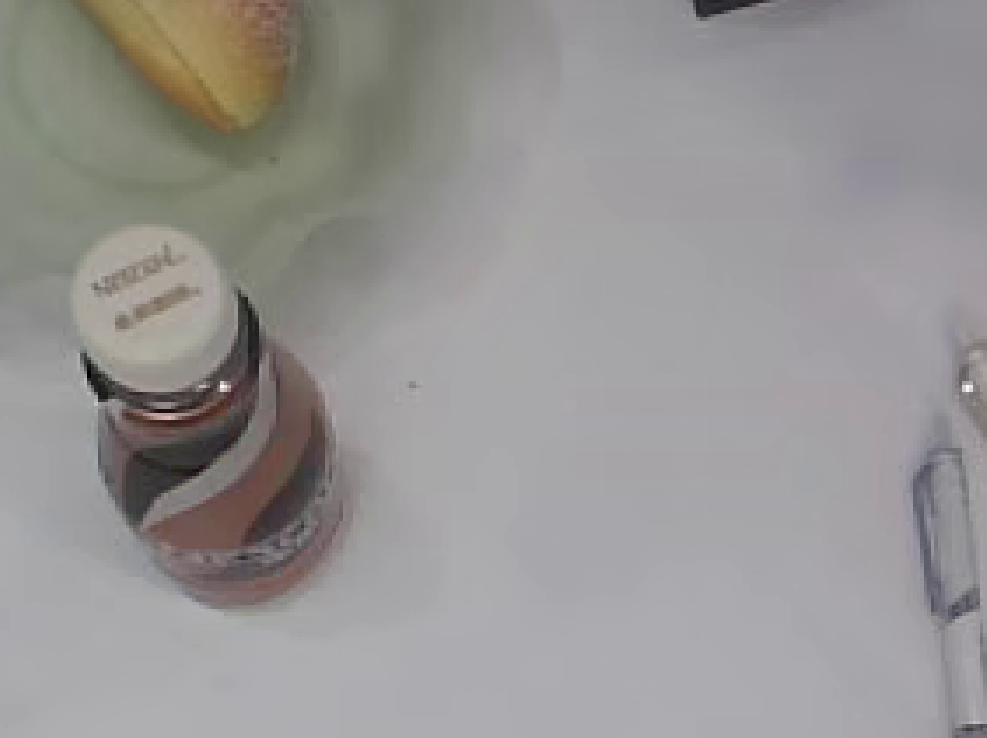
The width across the white cap works out to 1.2 inches.
